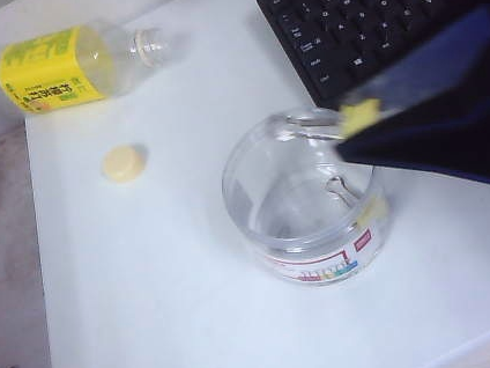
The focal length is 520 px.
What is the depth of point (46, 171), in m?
0.489
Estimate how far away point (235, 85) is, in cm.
47.1
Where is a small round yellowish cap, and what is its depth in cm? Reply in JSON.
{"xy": [124, 162], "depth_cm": 44.8}
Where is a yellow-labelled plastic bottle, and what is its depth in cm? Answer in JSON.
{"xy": [81, 64], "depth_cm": 46.9}
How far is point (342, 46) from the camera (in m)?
0.417
